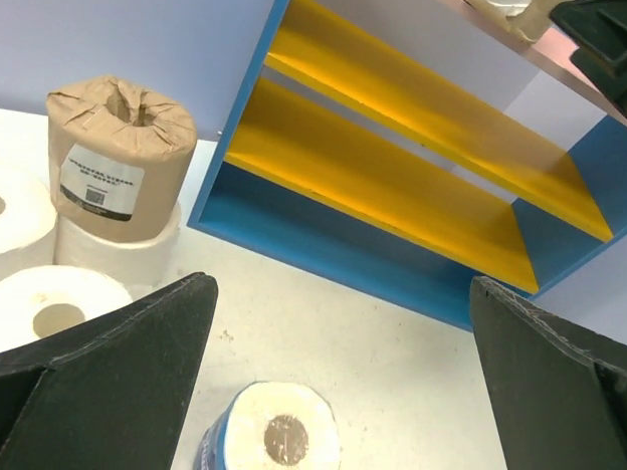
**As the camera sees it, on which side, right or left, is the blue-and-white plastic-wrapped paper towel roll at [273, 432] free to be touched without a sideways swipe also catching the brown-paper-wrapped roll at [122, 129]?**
right

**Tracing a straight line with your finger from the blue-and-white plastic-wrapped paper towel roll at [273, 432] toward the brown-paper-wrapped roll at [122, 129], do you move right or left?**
left

